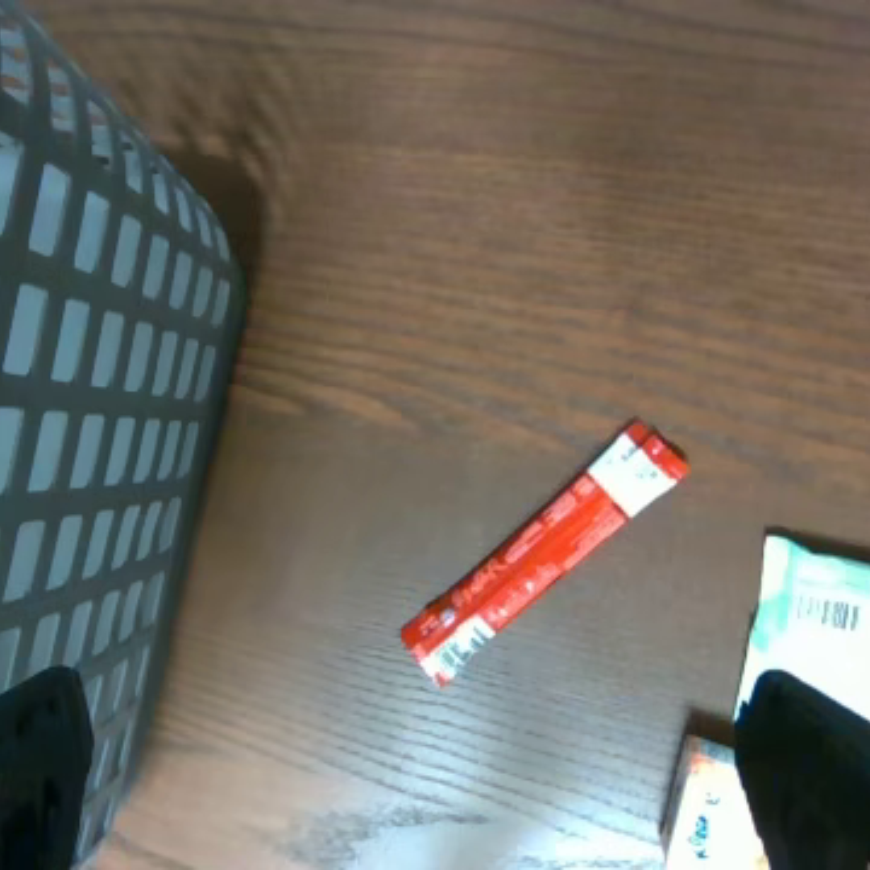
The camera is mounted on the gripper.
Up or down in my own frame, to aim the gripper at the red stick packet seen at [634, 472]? down
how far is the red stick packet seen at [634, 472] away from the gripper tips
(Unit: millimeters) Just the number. 289
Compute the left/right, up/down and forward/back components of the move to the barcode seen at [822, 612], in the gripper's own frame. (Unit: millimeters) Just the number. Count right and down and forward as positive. [179, 143, 197]
